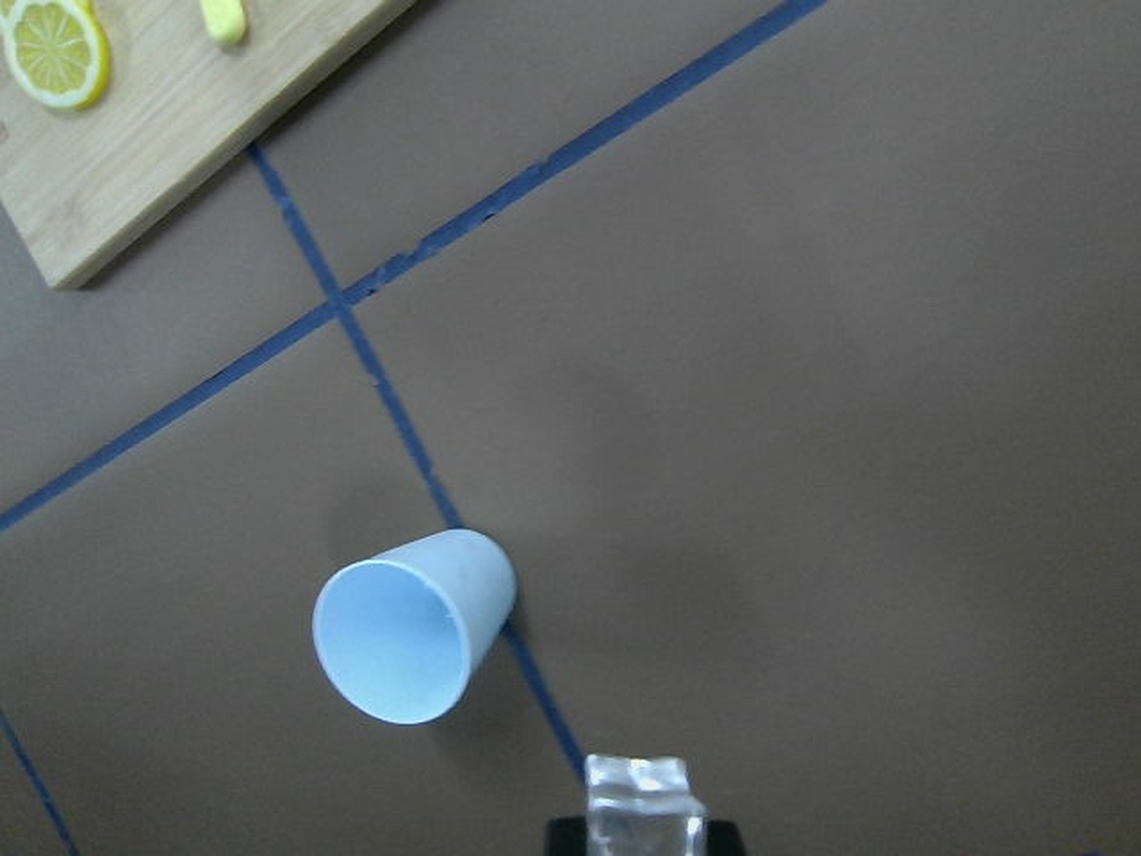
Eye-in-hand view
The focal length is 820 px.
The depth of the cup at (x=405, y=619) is 17 in.
